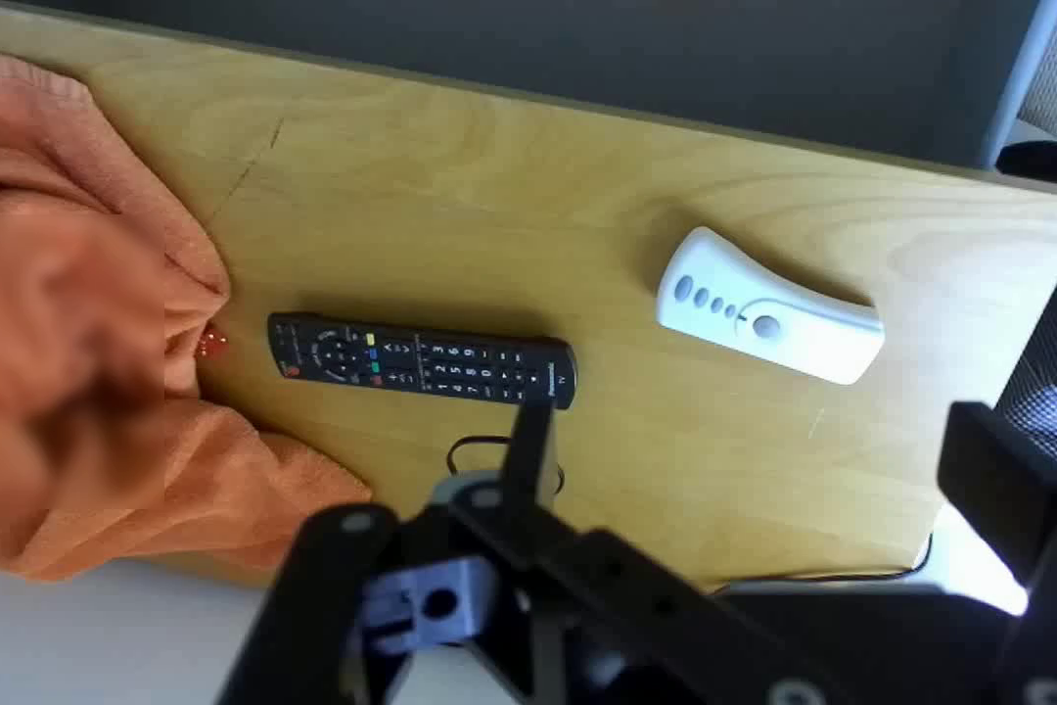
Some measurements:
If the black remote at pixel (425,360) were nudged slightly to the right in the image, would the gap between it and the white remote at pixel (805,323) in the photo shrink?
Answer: Yes.
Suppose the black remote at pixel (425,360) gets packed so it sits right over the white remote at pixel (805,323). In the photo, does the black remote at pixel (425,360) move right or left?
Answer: Right.
